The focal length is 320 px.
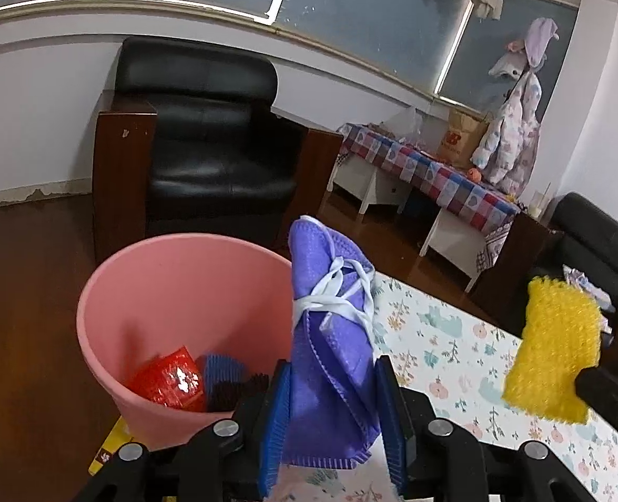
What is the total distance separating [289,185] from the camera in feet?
3.920

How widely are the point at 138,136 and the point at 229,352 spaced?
0.712 meters

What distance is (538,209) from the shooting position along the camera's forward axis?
1.253 metres

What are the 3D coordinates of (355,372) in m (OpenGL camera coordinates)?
(0.016, -0.042, -0.105)

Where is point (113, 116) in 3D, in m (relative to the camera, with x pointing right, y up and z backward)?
(-0.537, 0.379, -0.717)

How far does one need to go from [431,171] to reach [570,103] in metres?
1.119

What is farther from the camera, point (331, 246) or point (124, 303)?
point (124, 303)

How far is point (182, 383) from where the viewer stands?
0.945ft

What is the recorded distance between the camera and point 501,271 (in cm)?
134.9

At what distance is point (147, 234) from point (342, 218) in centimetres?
122.5

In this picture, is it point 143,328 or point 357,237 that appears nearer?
point 143,328

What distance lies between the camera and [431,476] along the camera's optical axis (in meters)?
0.057

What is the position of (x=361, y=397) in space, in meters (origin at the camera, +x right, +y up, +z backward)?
(0.018, -0.051, -0.103)

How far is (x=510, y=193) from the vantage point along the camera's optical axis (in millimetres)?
1721

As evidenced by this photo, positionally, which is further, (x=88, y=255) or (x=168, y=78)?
(x=168, y=78)

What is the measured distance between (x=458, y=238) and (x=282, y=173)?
1.011m

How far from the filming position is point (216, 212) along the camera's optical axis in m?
1.065

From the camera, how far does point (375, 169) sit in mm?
1990

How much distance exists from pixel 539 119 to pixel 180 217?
6.881 ft

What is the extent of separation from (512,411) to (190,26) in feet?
5.701

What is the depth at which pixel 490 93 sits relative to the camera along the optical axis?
195.2 cm

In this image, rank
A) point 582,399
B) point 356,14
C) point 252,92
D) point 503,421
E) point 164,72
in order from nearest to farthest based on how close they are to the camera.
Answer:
point 582,399
point 503,421
point 164,72
point 252,92
point 356,14

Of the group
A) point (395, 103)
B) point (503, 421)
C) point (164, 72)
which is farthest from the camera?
point (395, 103)
